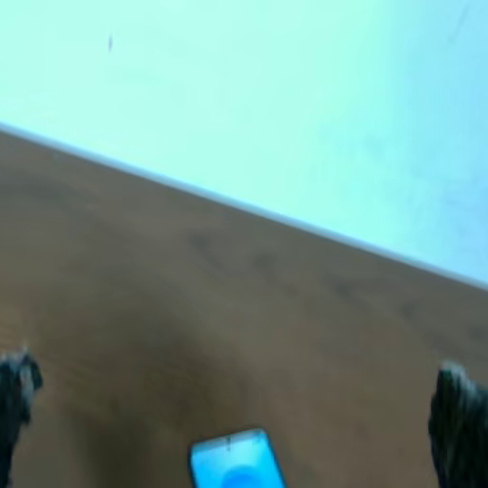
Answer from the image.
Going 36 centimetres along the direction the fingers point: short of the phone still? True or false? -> False
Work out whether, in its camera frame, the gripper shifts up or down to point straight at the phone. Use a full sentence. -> Judging by the wrist camera, the tool tip reaches alignment with the phone by moving down.
